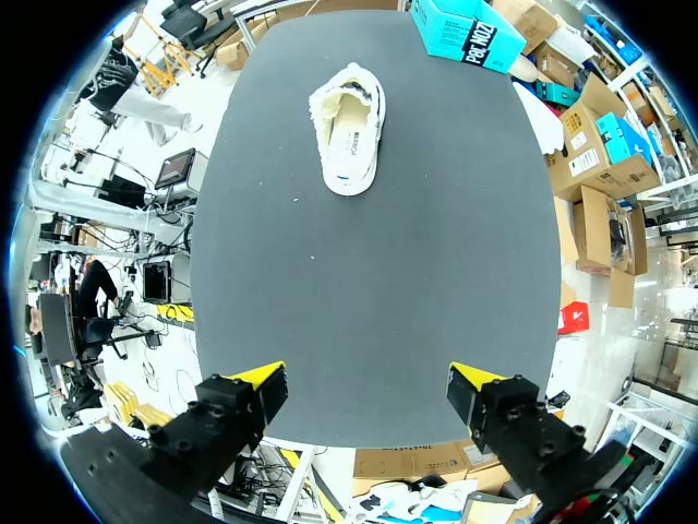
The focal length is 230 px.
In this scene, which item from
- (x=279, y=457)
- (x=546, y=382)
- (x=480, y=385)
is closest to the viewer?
(x=480, y=385)

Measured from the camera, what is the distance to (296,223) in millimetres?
331

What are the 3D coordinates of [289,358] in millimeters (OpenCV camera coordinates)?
(-116, 123, 328)

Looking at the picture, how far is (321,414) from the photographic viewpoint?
1.070 feet

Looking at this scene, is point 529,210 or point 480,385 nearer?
point 480,385

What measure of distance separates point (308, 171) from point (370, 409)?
39.4 cm

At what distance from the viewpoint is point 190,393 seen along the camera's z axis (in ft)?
3.655

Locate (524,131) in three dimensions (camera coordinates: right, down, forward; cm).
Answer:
(34.5, -31.9, 32.7)

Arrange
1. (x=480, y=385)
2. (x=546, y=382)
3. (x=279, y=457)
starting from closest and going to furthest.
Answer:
(x=480, y=385)
(x=546, y=382)
(x=279, y=457)

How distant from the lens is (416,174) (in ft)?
1.076

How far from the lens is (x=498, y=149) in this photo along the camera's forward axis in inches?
12.86

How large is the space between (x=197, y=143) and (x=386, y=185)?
69.39 inches

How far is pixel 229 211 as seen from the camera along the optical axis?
1.097 ft

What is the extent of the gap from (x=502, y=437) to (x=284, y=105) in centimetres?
52.7

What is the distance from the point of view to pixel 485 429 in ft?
0.198

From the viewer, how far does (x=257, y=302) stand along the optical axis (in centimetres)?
33.0

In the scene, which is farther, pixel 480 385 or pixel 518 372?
pixel 518 372

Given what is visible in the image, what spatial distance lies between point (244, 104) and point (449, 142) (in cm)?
43.4

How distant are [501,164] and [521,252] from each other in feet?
0.544

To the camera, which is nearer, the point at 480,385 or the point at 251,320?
the point at 480,385

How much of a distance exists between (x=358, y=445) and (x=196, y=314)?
1.220 ft

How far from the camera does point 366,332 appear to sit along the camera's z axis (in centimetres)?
32.7

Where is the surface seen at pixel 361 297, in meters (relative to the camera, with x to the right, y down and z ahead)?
(-0.004, 0.026, 0.328)
